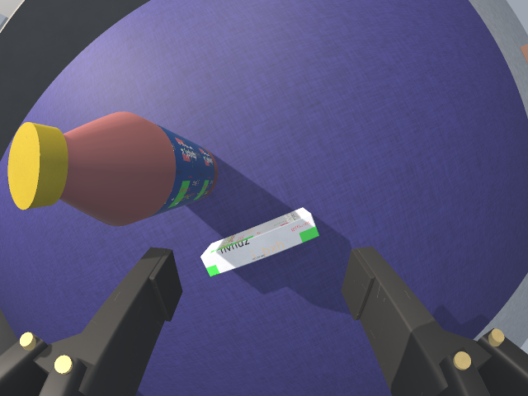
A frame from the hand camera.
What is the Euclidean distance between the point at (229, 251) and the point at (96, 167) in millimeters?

141

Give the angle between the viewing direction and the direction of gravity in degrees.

5

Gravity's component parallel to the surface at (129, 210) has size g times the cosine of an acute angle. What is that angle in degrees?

26

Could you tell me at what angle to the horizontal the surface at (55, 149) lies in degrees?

90

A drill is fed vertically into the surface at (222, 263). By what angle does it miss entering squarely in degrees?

0

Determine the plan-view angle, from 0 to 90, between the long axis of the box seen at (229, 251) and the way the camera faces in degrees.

65

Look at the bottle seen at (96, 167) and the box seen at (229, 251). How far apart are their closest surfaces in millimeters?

49

